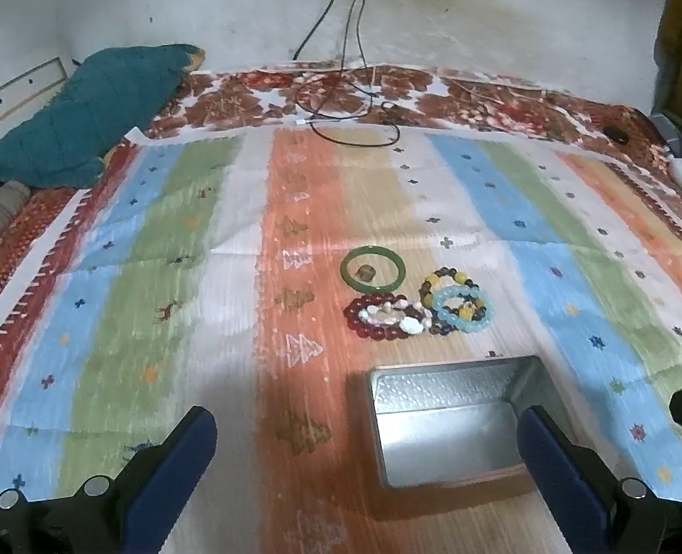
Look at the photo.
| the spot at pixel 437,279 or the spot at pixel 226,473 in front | the spot at pixel 226,473 |
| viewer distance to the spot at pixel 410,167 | 616 mm |
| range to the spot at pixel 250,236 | 450 mm |
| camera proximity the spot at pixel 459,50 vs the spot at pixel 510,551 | the spot at pixel 510,551 |
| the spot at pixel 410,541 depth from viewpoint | 202 mm |
